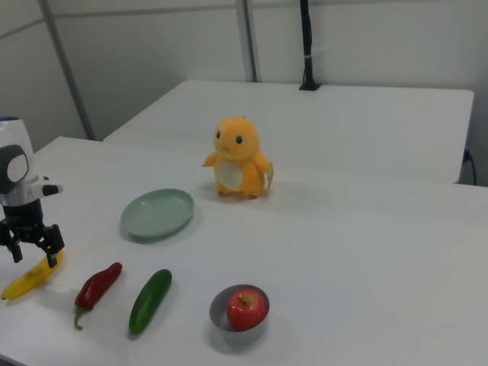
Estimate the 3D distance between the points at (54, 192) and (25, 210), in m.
0.069
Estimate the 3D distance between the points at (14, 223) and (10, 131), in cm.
20.6
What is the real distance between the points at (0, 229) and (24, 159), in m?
0.227
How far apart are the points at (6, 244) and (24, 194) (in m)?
0.176
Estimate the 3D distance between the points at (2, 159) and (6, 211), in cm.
17.6
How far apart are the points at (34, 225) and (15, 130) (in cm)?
21.9
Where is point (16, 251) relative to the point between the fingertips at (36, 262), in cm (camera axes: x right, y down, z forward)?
-4.4, -2.7, -0.5
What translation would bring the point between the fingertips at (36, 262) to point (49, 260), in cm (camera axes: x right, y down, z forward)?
4.2, -1.0, -2.9
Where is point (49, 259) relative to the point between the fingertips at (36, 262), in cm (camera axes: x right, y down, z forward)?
4.3, -1.2, -3.0
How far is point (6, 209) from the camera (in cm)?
97.8
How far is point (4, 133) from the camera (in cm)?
89.4
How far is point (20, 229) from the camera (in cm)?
102.6
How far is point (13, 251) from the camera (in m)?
1.060
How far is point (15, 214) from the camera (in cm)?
97.8
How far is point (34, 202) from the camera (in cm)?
100.3
